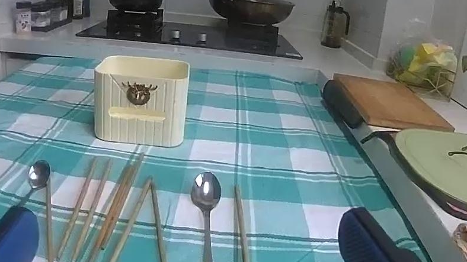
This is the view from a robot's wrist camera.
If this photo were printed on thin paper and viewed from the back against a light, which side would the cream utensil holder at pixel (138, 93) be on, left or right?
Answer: Right.
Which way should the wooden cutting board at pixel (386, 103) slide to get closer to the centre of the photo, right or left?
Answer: Left.
